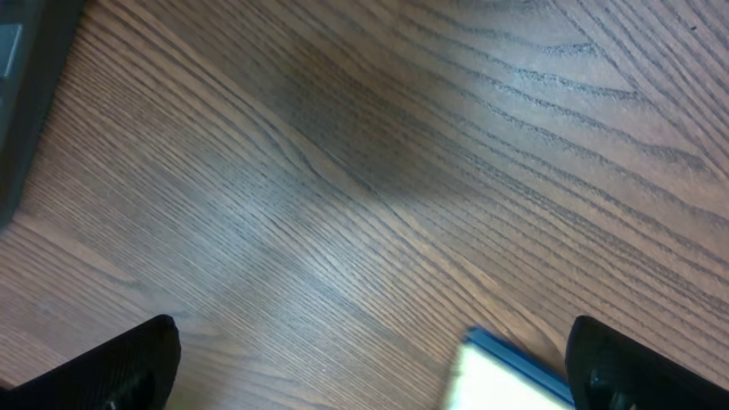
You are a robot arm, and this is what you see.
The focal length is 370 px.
- Point [491, 158] and point [619, 285]: distance?
Options: 11.2cm | 24.6cm
- 11.2cm
- Point [263, 338] or point [630, 310], farther from camera?
Options: point [630, 310] | point [263, 338]
- point [263, 338]
- distance camera point [584, 42]
Options: 26.0cm | 16.6cm | 6.7cm | 10.6cm
- 16.6cm
- When you look at this picture and think about how far things are from the camera, which would you say is nearer, point [132, 270] or point [619, 285]?
Options: point [132, 270] | point [619, 285]
- point [619, 285]
- what depth is point [491, 158] at
Options: 19.3cm | 30.2cm
- 19.3cm
